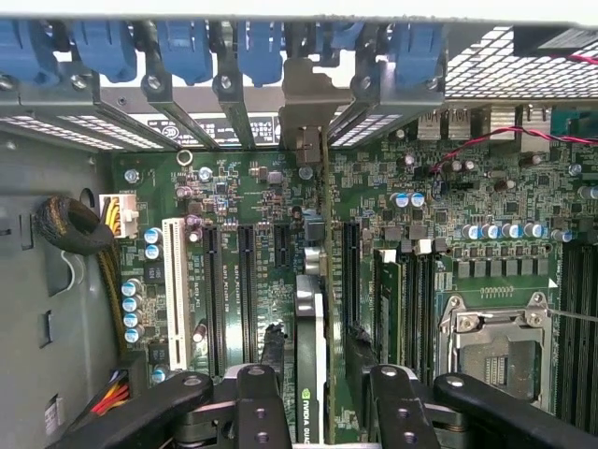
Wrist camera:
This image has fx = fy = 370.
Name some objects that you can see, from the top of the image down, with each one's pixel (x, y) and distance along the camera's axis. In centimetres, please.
blue plastic clip: [345, 35]; 9.6 cm
blue plastic clip: [106, 48]; 9.0 cm
blue plastic clip: [415, 49]; 9.5 cm
blue plastic clip: [26, 51]; 8.9 cm
blue plastic clip: [186, 54]; 9.2 cm
blue plastic clip: [259, 57]; 9.5 cm
white power connector: [128, 214]; 19.5 cm
black braided cable: [68, 224]; 15.1 cm
green motherboard: [405, 240]; 21.0 cm

